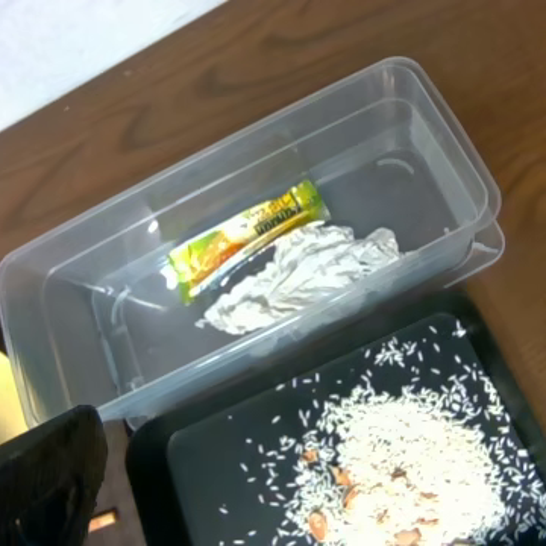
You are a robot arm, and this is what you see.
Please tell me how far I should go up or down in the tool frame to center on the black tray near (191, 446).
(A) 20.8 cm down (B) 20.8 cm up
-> (A)
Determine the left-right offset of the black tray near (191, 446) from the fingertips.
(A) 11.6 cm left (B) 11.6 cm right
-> (A)
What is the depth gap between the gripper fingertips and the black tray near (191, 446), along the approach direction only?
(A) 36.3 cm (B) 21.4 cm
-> (B)
